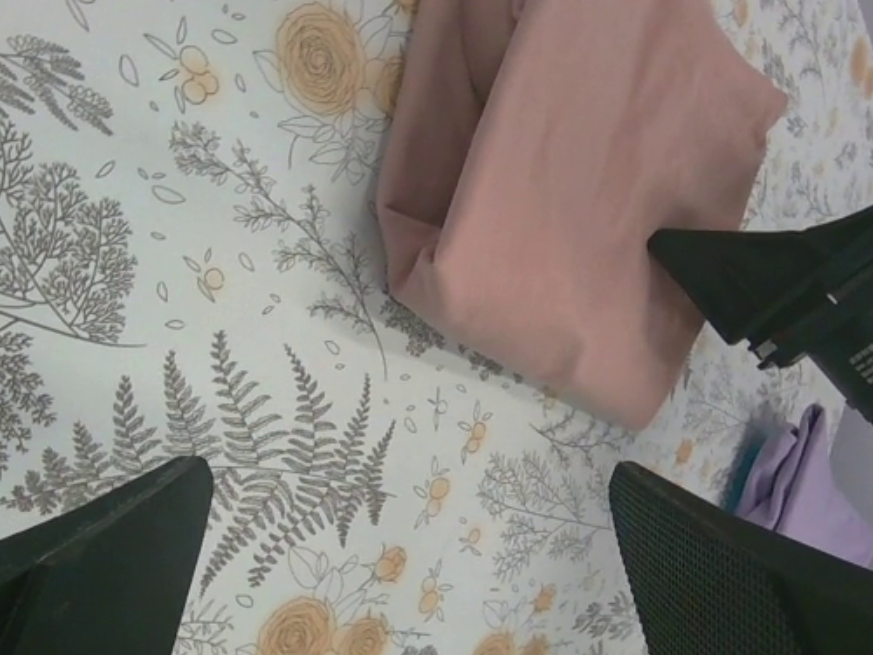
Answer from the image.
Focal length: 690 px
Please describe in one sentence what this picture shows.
A robotic or hand-held gripper is seen above a surface with a floral and fern pattern, on which lies a pinkish piece of cloth, with a dark pointed device touching or hovering over its right side and purple fabric at the lower right.
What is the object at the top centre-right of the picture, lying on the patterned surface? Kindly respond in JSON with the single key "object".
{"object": "folded pink cloth"}
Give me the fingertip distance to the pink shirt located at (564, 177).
Around 19.5 cm to the pink shirt located at (564, 177).
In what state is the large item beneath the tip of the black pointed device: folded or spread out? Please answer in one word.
Folded
